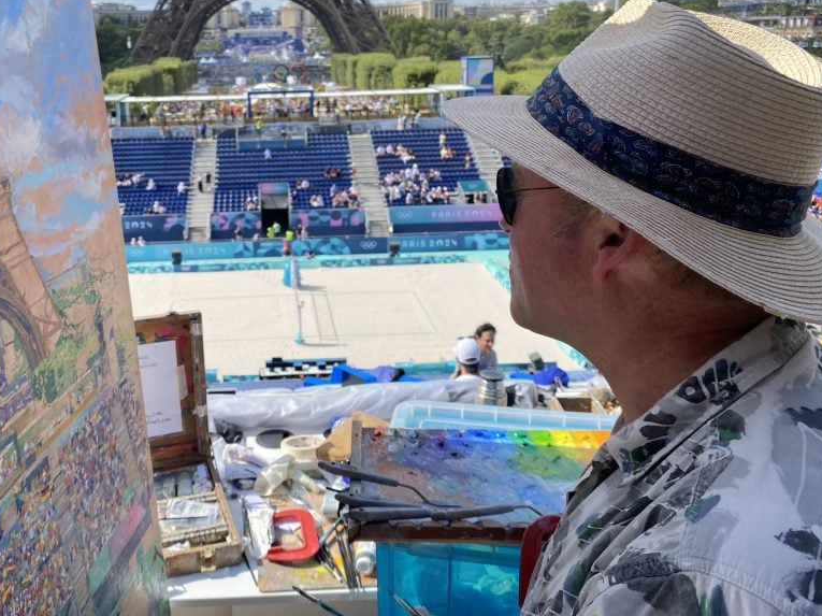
Q1. Can u tell how long the art supply box near (x=184, y=446) is
A1. Best guess, 1.6 feet.

Q2. How far does the camera sit from the art supply box near (x=184, y=446)?
A2. The art supply box near (x=184, y=446) sits about 6.3 feet away.

Q3. How far does the camera sit from the white paper note?
A3. The camera is 6.1 feet from the white paper note.

